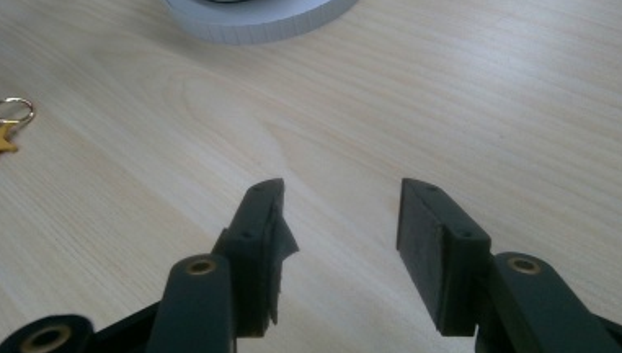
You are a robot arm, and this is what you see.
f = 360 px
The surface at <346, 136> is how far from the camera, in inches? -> Roughly 7.7 inches.
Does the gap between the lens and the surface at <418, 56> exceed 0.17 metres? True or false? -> True.
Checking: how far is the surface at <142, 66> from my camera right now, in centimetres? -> Roughly 24.6 centimetres.
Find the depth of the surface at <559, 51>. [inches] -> Roughly 8.3 inches.
